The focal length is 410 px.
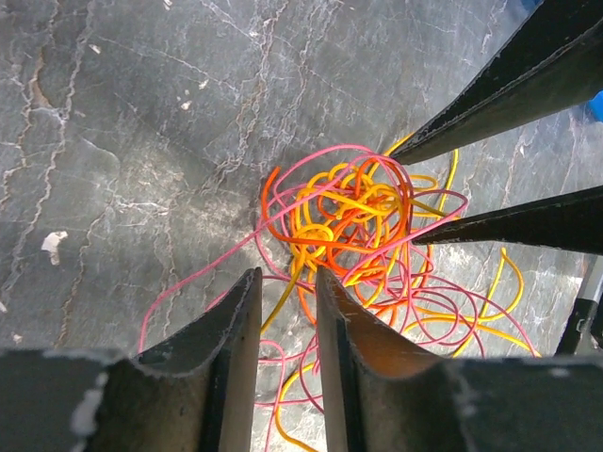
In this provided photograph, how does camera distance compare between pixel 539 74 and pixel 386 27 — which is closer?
pixel 539 74

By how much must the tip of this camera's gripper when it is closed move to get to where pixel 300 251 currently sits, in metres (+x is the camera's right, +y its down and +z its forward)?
(0.004, -0.009, 0.023)

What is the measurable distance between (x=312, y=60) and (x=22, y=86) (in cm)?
10.9

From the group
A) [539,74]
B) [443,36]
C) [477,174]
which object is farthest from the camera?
[477,174]

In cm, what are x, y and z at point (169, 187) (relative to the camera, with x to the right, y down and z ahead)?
(-4.8, -1.4, 14.6)

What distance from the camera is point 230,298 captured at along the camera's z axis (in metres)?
0.112

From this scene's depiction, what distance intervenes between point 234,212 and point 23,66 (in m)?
0.083

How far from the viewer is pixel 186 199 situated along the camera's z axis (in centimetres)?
15.0

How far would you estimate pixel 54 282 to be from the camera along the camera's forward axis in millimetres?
129

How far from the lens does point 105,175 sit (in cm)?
13.4

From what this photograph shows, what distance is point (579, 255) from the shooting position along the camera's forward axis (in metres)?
0.342

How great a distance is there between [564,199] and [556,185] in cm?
23.6

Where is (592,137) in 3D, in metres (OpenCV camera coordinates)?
(0.237, -0.072, 0.333)

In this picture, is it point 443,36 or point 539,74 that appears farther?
point 443,36

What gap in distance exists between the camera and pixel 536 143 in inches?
11.25

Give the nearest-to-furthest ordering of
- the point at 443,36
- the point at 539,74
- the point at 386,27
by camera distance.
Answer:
the point at 539,74 → the point at 386,27 → the point at 443,36

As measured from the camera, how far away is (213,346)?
80 mm

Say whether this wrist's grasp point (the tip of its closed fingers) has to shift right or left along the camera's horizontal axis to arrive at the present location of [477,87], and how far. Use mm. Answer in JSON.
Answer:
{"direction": "right", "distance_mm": 58}

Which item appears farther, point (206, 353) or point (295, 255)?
point (295, 255)

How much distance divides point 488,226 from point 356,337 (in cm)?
6.8

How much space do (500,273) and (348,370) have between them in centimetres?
24.6

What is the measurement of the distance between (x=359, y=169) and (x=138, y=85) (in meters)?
0.097

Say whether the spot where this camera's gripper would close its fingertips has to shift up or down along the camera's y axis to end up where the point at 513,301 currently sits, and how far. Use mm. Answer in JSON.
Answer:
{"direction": "down", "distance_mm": 34}

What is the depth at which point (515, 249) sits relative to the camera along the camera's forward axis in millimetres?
284

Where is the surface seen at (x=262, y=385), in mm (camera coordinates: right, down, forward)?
(-17, 70, 177)

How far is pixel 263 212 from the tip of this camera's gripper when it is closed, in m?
0.033

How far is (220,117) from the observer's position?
155 mm
